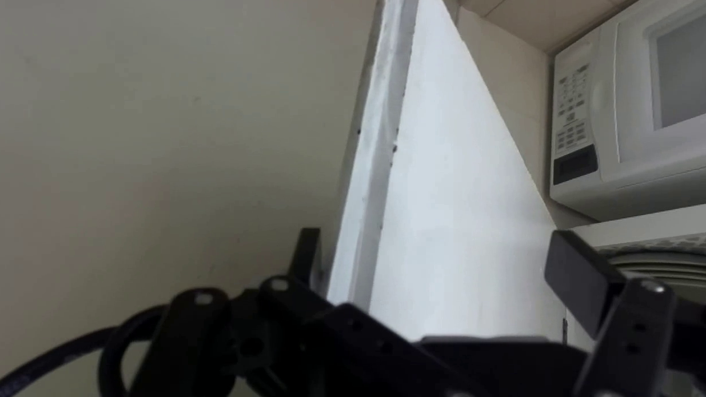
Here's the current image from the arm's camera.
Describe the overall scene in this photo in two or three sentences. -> A black gripper with a cable reaches in from the bottom of the view, close to the edge of a white panel that has a few dark marks along it. A plain wall or flat pale surface fills the left side. On the right, a kitchen appliance sits above a shelf space holding what look like stacked plates.
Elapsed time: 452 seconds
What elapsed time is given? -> 452 seconds
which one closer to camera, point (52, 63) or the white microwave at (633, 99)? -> Should be point (52, 63).
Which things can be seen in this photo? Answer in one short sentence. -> A gripper with a cable, a pale panel, a microwave and what look like stacked plates are in view.
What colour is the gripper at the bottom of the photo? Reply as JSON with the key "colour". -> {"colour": "black"}
